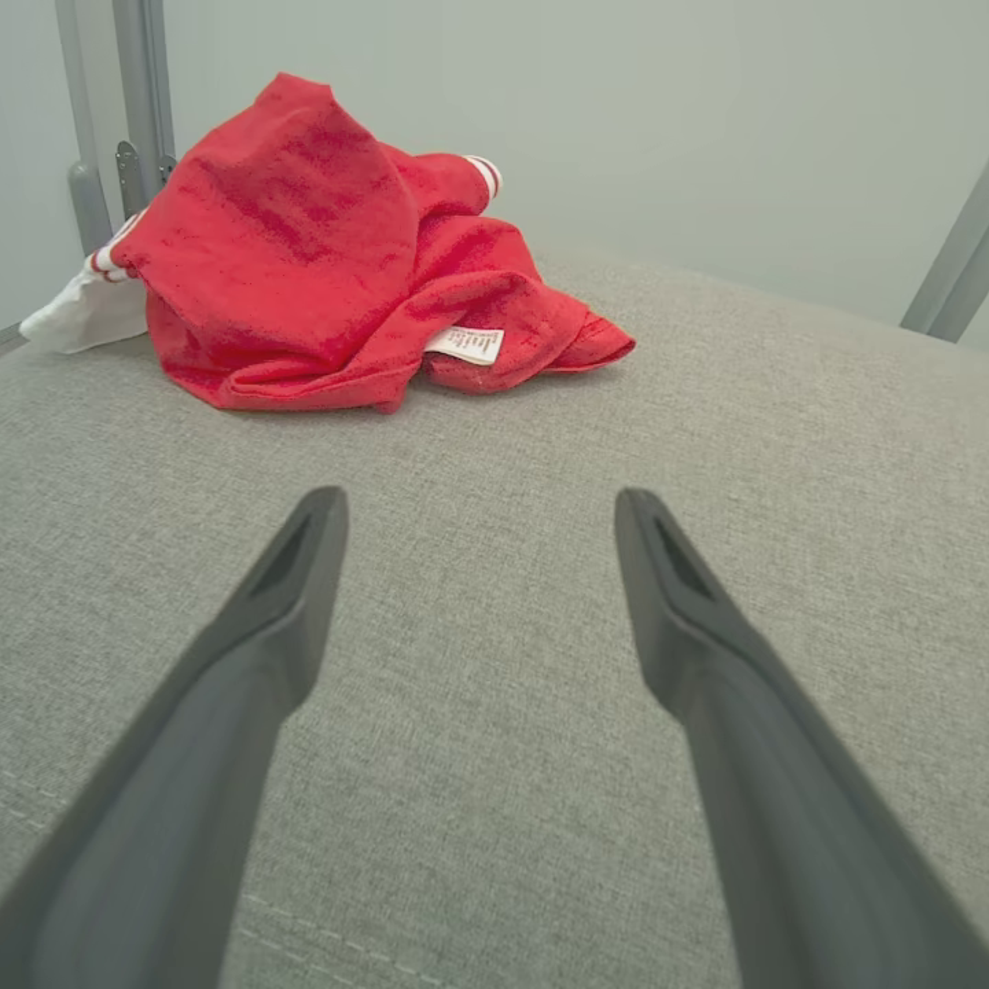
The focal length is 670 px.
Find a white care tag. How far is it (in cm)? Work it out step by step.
Pixel: (470, 345)
Edge pixels: (431, 342), (499, 348)
Size in pixels = √((499 - 431)² + (348 - 342)²) = 68 px
True size ≈ 2.8 cm
Depth = focal length · true size / size in pixels = 670 · 2.8 / 68 = 27.6 cm
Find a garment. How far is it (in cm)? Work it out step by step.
Pixel: (330, 272)
Edge pixels: (153, 202), (596, 366)
Size in pixels = √((596 - 153)² + (366 - 202)²) = 472 px
True size ≈ 19.5 cm
Depth = focal length · true size / size in pixels = 670 · 19.5 / 472 = 27.7 cm
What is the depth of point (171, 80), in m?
0.76
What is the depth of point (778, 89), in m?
0.61
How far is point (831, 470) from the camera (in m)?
0.28
